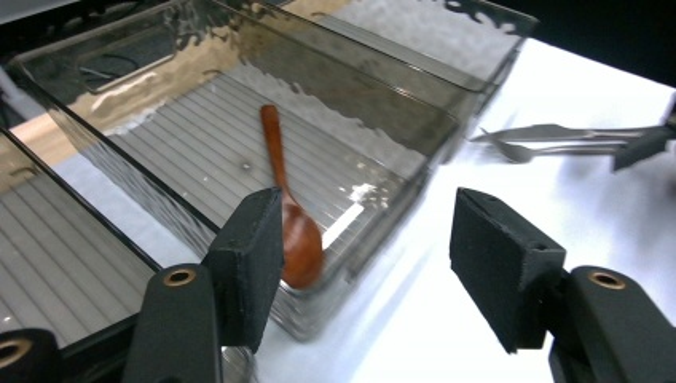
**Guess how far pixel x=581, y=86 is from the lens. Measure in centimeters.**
~38.6 cm

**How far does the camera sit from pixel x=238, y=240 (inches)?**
~2.9 in

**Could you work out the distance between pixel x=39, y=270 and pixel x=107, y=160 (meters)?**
~0.082 m

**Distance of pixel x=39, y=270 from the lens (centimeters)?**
~21.7 cm

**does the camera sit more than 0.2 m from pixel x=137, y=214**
yes

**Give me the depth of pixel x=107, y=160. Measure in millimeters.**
~219 mm

